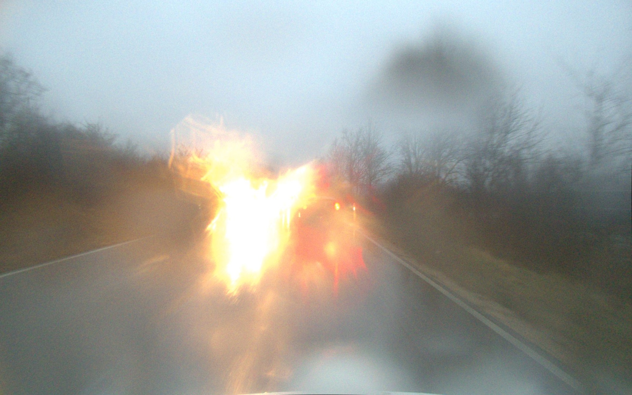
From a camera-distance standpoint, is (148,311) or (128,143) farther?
(128,143)

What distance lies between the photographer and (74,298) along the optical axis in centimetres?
787

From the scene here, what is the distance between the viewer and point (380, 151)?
50.3 meters

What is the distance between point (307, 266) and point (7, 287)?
10.6m

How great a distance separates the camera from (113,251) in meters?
14.1

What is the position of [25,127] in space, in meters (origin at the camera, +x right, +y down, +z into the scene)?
(-12.47, -2.67, 22.45)

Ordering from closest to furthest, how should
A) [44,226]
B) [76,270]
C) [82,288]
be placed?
[82,288], [76,270], [44,226]

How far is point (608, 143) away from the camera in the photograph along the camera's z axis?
40.1 ft

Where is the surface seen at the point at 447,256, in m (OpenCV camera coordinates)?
(3.39, 1.59, 14.24)

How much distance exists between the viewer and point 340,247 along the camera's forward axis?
59.1ft

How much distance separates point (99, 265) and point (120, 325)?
5.38 metres

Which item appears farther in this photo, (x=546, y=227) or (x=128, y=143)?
(x=128, y=143)

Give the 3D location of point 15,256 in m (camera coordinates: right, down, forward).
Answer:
(-8.02, 1.55, 13.95)

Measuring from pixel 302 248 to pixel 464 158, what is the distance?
7075mm

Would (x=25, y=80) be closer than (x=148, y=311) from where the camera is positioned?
No

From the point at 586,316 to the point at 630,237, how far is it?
3.29 meters

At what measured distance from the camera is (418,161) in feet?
91.1

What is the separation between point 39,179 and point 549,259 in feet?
58.0

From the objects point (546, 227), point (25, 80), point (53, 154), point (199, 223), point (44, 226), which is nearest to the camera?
point (546, 227)

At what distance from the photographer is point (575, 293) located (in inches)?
380

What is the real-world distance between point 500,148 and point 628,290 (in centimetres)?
1104

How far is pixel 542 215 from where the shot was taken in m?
13.7

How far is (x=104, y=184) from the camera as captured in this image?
88.3ft
